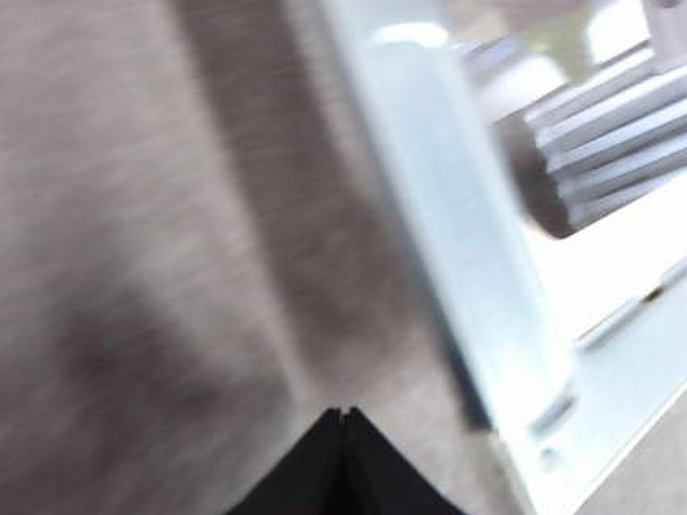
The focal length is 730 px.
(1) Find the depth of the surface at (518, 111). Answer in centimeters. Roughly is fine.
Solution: roughly 23 centimetres
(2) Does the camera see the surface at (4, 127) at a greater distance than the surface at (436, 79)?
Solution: no
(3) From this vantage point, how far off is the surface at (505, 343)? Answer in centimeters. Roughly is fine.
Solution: roughly 14 centimetres
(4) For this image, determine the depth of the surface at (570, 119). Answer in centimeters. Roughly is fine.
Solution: roughly 25 centimetres
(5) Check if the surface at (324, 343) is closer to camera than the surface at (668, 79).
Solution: yes
